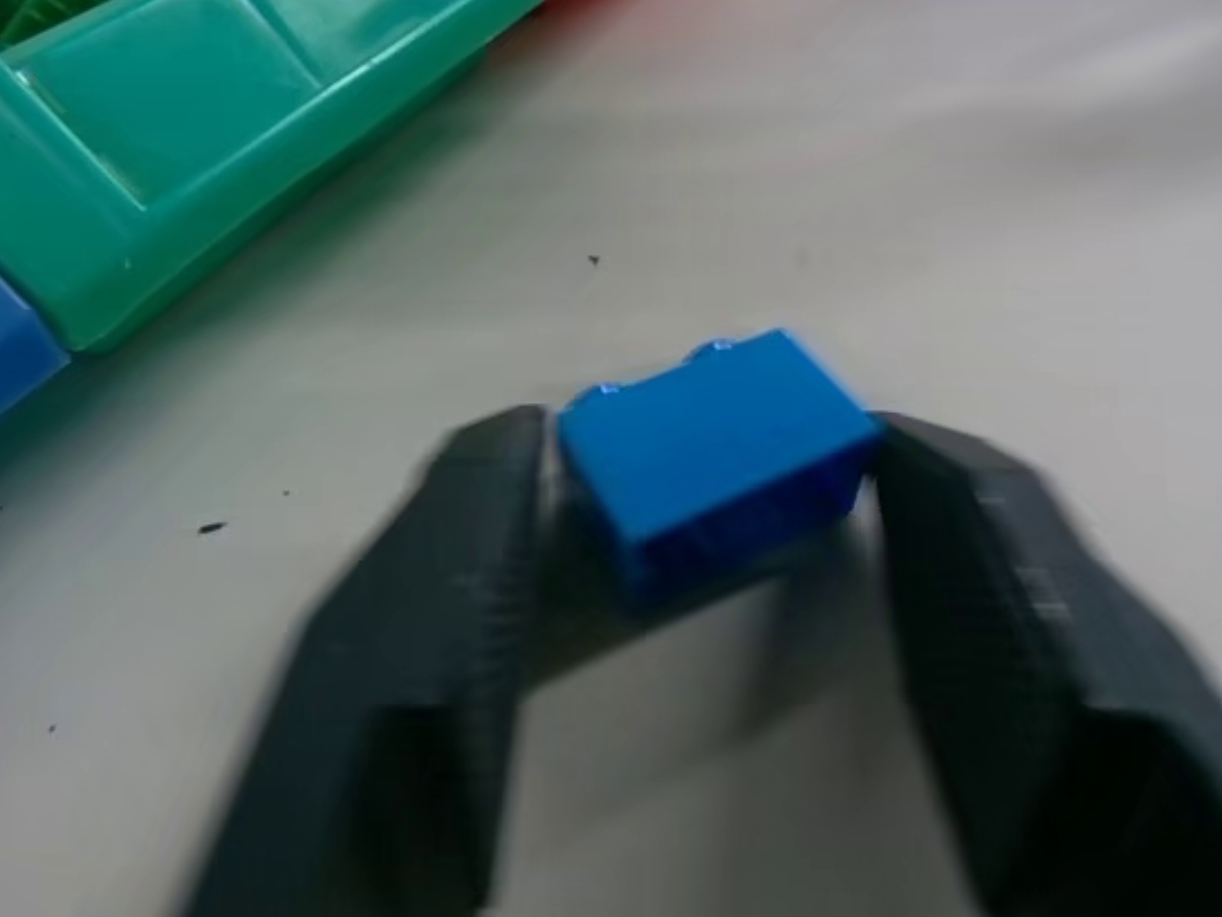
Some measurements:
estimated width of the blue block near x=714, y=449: 3.2 cm
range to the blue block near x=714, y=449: 10.1 cm
